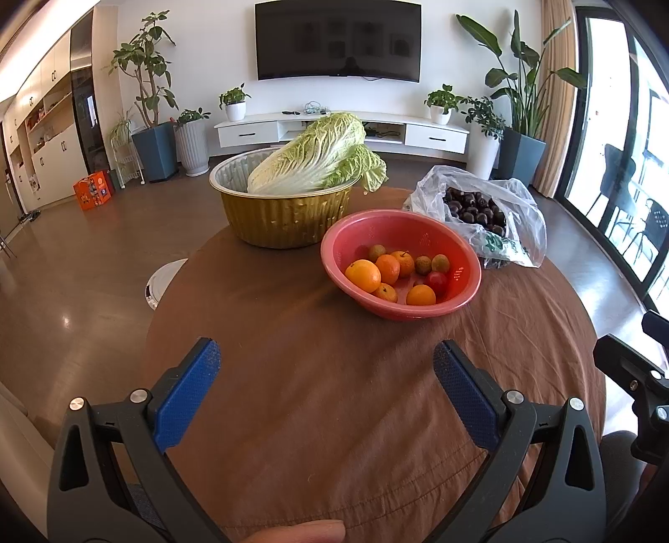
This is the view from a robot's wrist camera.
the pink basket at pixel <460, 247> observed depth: 30.9 centimeters.
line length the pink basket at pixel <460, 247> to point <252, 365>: 29.1 centimeters.
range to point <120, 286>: 101.1 centimeters.
